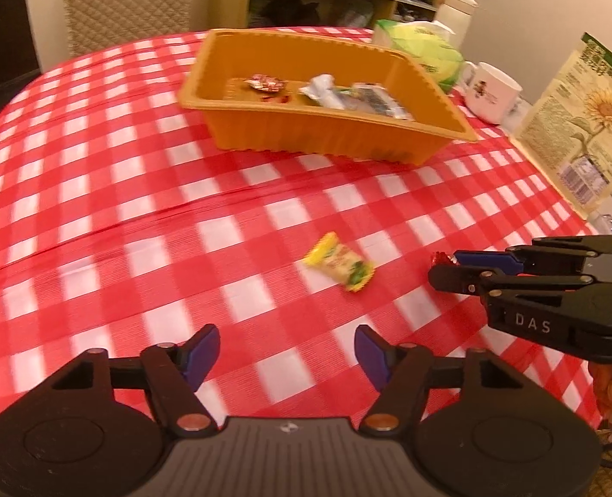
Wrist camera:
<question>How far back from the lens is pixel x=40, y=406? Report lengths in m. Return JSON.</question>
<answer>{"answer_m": 0.049}</answer>
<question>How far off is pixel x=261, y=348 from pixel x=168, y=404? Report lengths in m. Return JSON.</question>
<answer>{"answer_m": 0.129}</answer>
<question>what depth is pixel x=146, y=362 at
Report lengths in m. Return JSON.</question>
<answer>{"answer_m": 0.082}</answer>
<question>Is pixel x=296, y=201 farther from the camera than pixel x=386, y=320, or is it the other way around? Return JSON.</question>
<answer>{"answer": "pixel x=296, y=201"}</answer>
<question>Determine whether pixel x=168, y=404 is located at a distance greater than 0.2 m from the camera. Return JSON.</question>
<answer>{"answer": false}</answer>
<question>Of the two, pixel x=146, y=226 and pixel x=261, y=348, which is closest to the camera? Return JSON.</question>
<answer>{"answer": "pixel x=261, y=348"}</answer>
